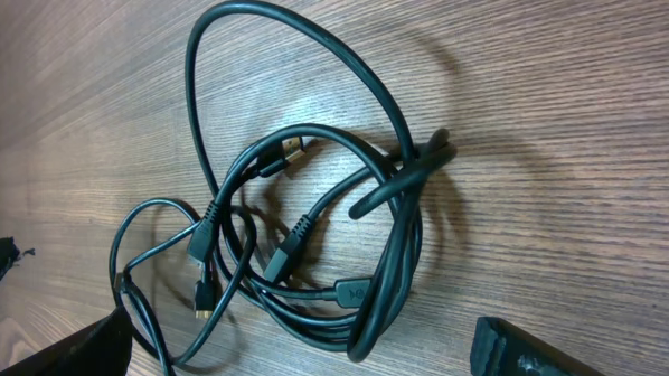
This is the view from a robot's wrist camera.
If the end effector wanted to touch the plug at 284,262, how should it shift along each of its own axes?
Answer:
left: 14 millimetres, down: 50 millimetres, forward: 106 millimetres
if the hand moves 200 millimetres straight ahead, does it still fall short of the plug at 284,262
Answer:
no
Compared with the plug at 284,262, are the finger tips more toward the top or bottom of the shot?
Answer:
bottom
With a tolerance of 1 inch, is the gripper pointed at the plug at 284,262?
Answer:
no
